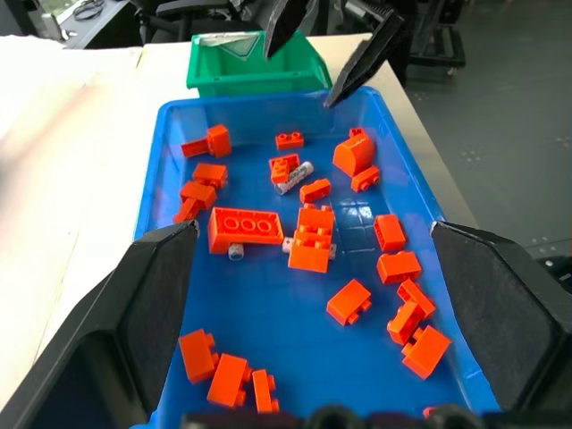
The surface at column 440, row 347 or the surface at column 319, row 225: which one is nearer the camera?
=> the surface at column 440, row 347
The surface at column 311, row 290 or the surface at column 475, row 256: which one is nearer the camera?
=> the surface at column 475, row 256
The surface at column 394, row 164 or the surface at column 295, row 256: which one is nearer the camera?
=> the surface at column 295, row 256
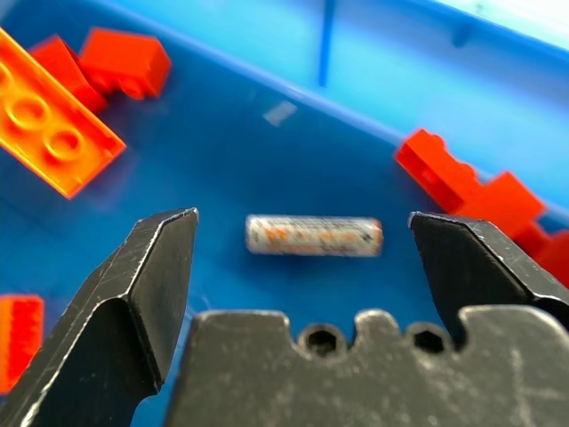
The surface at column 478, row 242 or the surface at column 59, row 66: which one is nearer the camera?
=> the surface at column 478, row 242
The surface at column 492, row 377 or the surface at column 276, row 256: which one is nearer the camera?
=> the surface at column 492, row 377
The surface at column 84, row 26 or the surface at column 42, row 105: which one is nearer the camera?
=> the surface at column 42, row 105
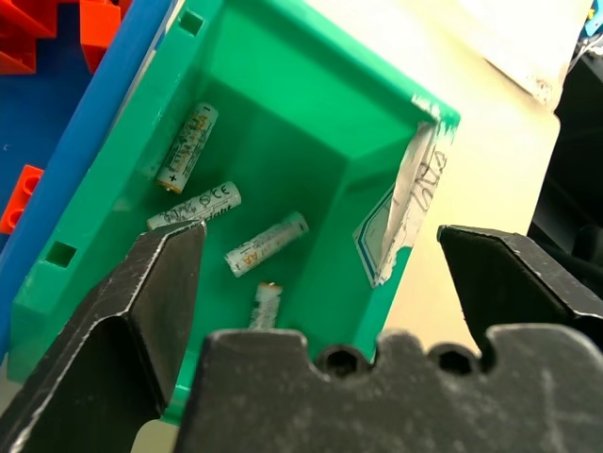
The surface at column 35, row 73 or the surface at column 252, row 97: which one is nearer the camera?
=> the surface at column 35, row 73
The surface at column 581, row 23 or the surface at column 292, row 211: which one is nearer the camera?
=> the surface at column 292, row 211
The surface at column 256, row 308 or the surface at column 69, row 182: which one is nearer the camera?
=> the surface at column 69, row 182
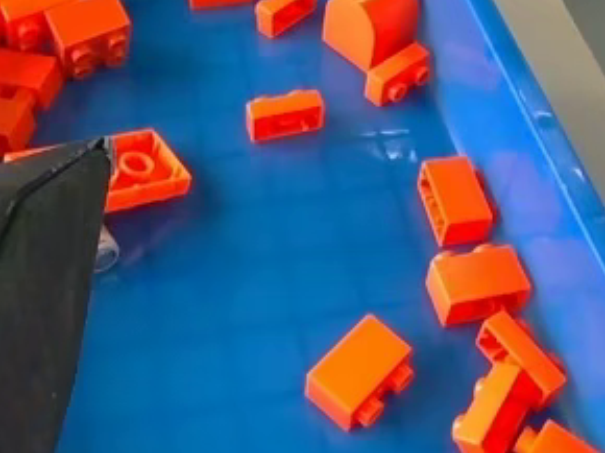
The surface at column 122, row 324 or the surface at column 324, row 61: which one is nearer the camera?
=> the surface at column 122, row 324
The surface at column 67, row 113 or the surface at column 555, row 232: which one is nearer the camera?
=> the surface at column 555, row 232
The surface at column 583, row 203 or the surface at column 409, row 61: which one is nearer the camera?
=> the surface at column 583, row 203
